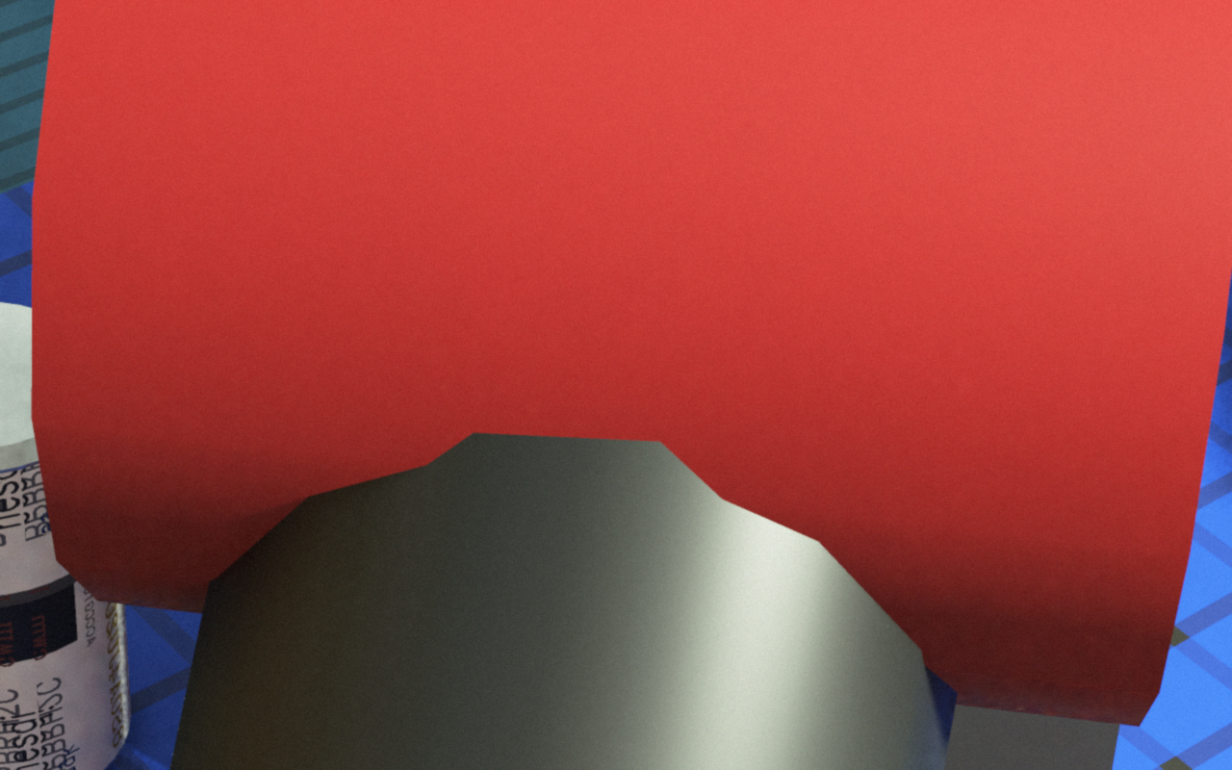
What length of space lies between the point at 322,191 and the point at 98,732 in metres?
0.65

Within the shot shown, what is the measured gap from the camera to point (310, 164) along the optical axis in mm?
345

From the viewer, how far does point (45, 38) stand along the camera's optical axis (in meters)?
2.43

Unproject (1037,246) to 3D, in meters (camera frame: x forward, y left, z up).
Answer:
(0.340, -0.038, 0.012)

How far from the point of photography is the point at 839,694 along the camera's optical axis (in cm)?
35.8

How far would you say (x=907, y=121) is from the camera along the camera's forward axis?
1.118 feet

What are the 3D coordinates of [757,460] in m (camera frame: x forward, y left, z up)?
(0.349, -0.013, -0.007)

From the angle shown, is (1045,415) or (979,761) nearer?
(1045,415)

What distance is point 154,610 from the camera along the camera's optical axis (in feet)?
3.41

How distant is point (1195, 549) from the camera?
1.08 meters

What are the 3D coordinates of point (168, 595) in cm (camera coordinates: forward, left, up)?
(38.6, 4.6, -2.2)

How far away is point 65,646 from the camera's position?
945 millimetres

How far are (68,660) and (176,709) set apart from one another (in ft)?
0.21

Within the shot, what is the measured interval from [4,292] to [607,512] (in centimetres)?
82.0

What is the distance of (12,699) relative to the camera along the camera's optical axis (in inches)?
37.27

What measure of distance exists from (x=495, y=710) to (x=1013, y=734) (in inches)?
22.26

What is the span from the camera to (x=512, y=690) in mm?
348

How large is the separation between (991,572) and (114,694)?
2.113ft

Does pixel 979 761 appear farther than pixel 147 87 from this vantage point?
Yes
